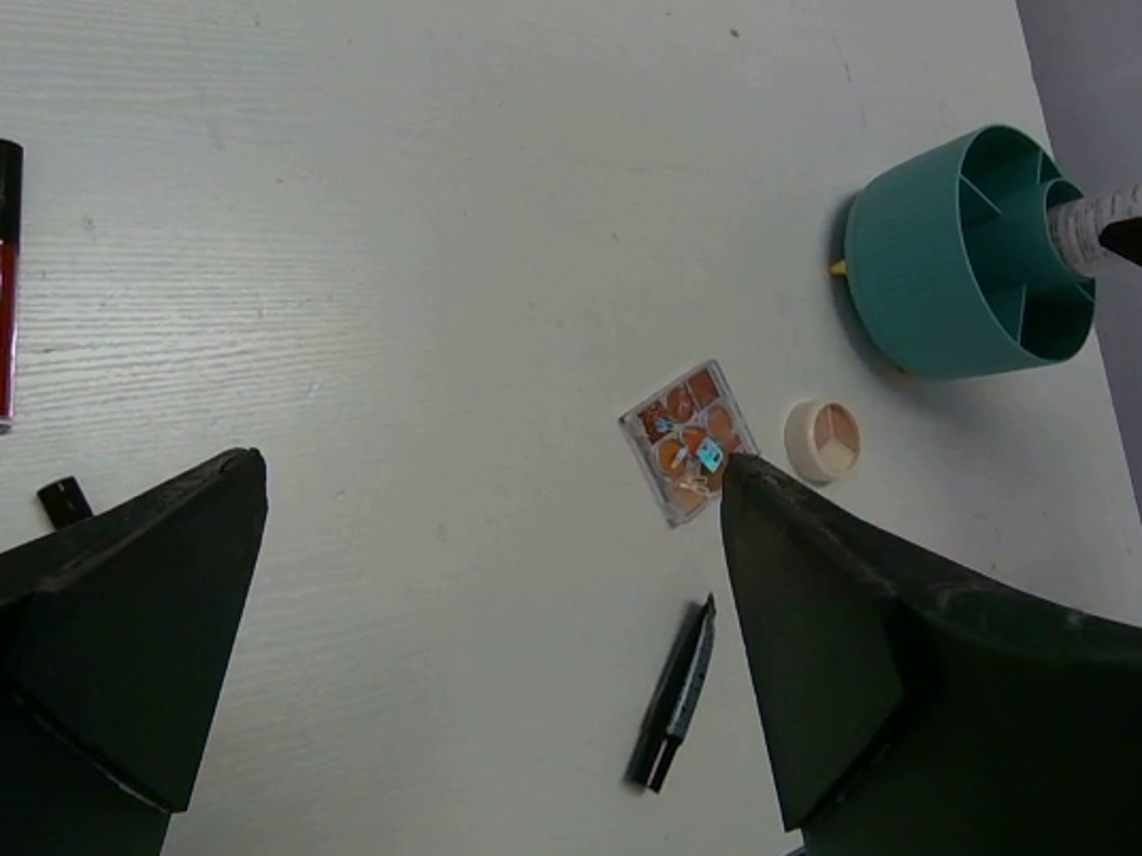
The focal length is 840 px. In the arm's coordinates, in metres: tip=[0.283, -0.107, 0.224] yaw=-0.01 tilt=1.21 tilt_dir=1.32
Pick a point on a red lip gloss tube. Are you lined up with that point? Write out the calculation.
Red lip gloss tube: pixel (3, 156)
Spot straight below the gripper: (217, 536)
Gap right in the image ≈ -0.090 m
Gap up in the image ≈ 0.130 m
Image right, in the arm's axes = (cos(yaw), sin(yaw)) = (cos(-0.01), sin(-0.01)) = (1.000, -0.010)
Image up, in the arm's axes = (-sin(yaw), cos(yaw)) = (0.010, 1.000)
Move = gap right · image right + gap up · image up = -0.090 · (1.000, -0.010) + 0.130 · (0.010, 1.000) = (-0.089, 0.131) m
New position = tip + move = (0.283, -0.107) + (-0.089, 0.131) = (0.194, 0.024) m
Distance to move = √((-0.089)² + 0.131²) = 0.158 m
Lined up (within 0.02 m)? 0.158 ≥ 0.02, so no
